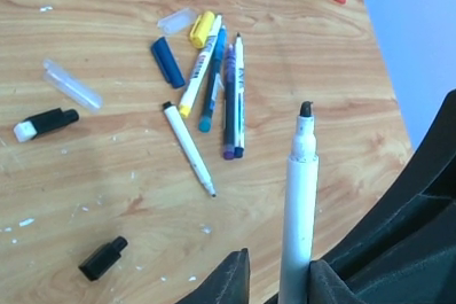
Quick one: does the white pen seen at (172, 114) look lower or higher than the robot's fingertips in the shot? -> In the shot, the white pen seen at (172, 114) appears higher than the robot's fingertips.
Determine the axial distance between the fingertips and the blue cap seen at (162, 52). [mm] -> About 248 millimeters.
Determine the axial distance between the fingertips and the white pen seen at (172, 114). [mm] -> About 206 millimeters.
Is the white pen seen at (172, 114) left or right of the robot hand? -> Confirmed: left.
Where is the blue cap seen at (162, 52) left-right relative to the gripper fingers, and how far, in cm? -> Something like 10 centimeters to the left.
